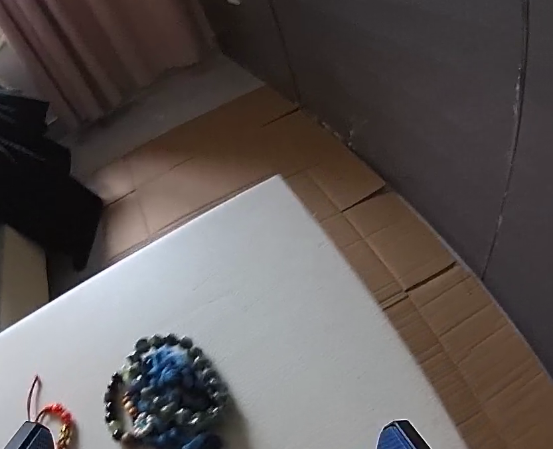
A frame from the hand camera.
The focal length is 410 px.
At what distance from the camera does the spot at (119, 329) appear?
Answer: 269 mm
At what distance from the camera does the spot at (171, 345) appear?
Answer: 239 mm
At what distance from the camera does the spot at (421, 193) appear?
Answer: 800 mm
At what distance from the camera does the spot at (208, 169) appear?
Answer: 1122 mm
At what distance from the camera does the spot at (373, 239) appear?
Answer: 826 mm
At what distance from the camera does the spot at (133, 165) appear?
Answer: 1253 mm
